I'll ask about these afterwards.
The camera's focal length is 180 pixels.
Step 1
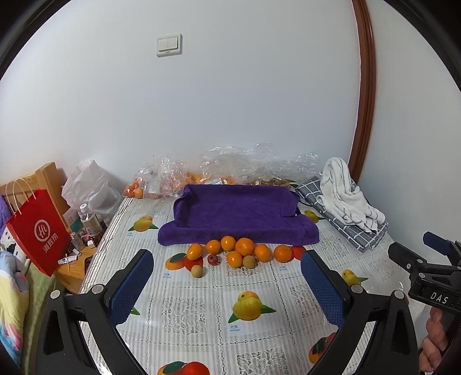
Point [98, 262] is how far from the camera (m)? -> 0.318
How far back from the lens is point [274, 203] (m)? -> 0.544
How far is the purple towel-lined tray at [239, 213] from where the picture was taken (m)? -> 0.498
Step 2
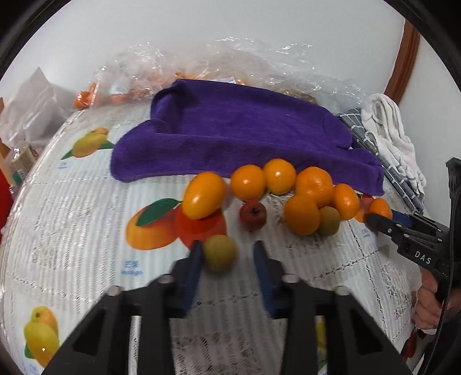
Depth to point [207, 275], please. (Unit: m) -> 0.116
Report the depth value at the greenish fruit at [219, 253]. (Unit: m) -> 0.110
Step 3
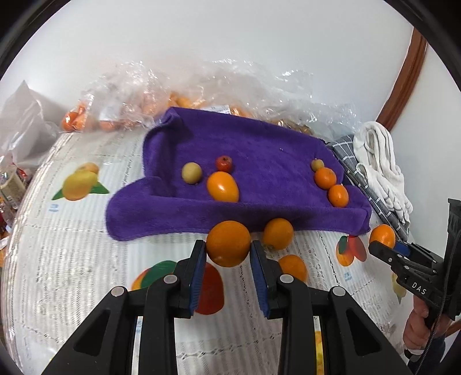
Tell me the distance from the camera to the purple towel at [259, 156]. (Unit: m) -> 0.288
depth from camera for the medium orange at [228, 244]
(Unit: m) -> 0.110
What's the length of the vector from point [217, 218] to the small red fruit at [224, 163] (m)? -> 0.086
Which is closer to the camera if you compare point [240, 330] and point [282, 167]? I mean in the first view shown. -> point [240, 330]
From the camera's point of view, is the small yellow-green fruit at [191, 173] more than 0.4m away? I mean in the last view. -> no
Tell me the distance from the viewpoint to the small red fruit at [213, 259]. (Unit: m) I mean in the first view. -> 0.348
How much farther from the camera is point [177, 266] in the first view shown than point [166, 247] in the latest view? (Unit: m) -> 0.187
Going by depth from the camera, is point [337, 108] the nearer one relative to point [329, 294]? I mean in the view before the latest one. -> no
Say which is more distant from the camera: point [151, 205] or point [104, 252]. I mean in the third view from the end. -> point [151, 205]
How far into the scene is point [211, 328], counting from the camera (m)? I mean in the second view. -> 0.094
